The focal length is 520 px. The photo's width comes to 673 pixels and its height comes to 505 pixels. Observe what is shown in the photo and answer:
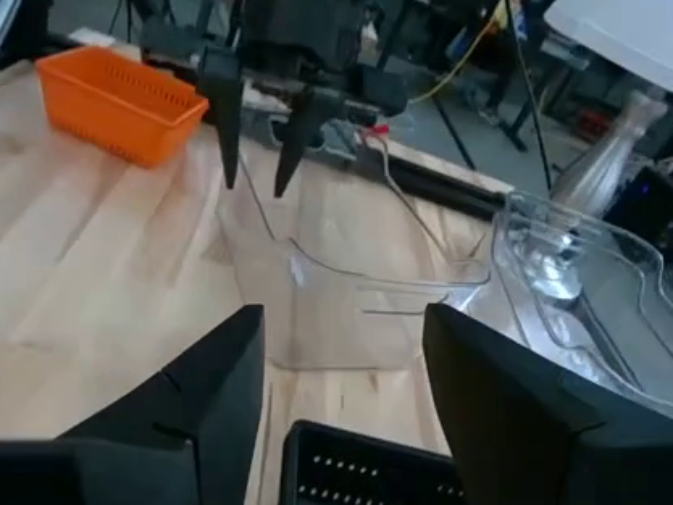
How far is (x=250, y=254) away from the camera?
1.637 feet

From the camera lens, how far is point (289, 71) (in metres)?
0.33

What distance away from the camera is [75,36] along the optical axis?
2.315ft

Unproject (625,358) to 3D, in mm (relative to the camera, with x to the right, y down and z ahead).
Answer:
(298, 110, 557)

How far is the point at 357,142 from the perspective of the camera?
0.77 meters

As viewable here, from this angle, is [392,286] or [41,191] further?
[392,286]

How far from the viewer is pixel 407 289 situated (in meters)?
0.55

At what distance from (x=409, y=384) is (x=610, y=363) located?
0.25 metres

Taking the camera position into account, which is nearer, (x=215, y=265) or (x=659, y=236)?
(x=215, y=265)

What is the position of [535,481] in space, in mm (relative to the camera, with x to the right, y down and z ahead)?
(25, 30, 69)

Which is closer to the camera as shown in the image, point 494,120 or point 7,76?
point 7,76

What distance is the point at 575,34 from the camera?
0.47 m

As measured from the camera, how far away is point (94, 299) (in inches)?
14.88

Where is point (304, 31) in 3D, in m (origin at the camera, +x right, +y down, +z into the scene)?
(-0.020, -0.135, 0.317)

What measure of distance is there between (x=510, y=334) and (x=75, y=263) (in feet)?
1.37

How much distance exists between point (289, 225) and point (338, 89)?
0.767ft

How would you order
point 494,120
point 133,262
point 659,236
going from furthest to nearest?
point 494,120, point 659,236, point 133,262

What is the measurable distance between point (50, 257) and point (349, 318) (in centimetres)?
25.3

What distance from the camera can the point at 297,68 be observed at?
330 mm

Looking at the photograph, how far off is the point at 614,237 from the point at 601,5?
24.8cm

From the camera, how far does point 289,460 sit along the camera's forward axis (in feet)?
0.87

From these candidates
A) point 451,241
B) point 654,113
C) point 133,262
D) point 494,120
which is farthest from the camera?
point 494,120

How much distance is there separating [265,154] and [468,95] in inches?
181.04
